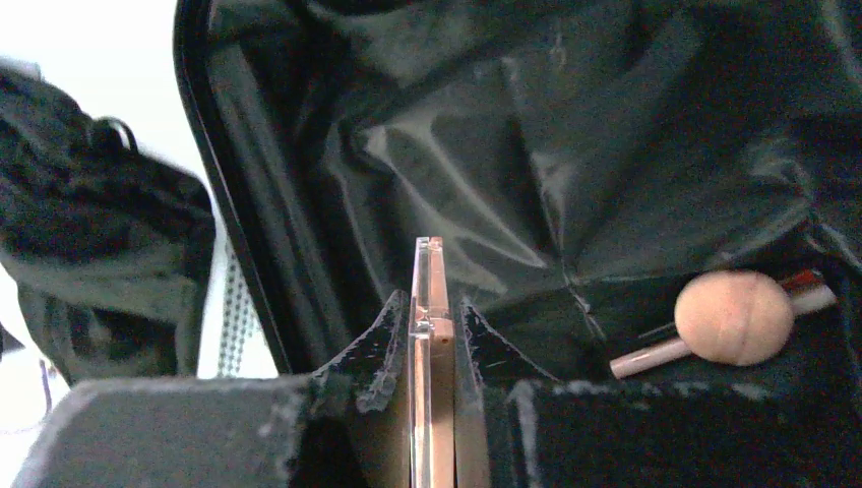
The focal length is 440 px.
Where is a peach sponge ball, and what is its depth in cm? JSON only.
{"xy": [733, 317], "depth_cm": 25.3}
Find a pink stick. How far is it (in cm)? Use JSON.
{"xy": [650, 358], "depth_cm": 28.6}
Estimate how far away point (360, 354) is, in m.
0.090
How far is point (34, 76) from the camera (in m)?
0.361
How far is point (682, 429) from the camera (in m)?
0.032
